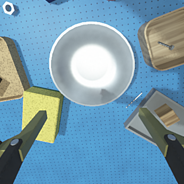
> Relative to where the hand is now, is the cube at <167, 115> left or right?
right
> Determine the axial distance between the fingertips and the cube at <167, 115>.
9.2 cm
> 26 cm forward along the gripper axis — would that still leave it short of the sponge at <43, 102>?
no
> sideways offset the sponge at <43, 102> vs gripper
left 9.7 cm
